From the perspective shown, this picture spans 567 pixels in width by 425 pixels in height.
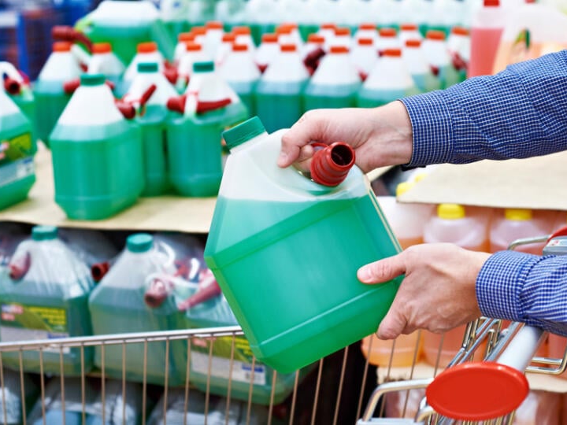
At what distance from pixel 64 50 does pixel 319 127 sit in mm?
1903

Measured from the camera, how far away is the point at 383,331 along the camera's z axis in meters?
1.27

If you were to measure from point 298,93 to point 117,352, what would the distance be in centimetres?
107

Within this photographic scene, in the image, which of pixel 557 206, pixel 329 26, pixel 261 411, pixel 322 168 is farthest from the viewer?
pixel 329 26

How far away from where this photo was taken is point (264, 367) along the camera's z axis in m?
2.19

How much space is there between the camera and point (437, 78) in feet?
10.5

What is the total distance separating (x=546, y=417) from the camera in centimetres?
215

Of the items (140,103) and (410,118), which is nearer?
(410,118)

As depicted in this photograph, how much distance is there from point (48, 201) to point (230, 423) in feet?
2.85

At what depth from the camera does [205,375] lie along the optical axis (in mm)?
2242

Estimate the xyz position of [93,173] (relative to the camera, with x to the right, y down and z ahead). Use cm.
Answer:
(-51, -10, 239)

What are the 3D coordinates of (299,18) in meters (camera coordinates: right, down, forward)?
(0.08, -0.91, 4.14)

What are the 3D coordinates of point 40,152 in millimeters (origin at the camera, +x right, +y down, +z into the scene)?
(-881, -219, 3247)

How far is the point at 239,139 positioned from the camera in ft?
4.20

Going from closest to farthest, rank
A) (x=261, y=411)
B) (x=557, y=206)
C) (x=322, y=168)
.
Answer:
(x=322, y=168), (x=557, y=206), (x=261, y=411)

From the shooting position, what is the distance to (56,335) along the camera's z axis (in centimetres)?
234

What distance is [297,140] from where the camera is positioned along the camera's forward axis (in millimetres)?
1291

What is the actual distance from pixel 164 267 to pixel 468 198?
797 millimetres

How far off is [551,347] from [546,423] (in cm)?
19

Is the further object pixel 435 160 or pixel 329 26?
pixel 329 26

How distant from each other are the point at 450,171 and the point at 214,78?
0.75m

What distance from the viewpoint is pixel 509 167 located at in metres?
2.35

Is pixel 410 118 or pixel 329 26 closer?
pixel 410 118
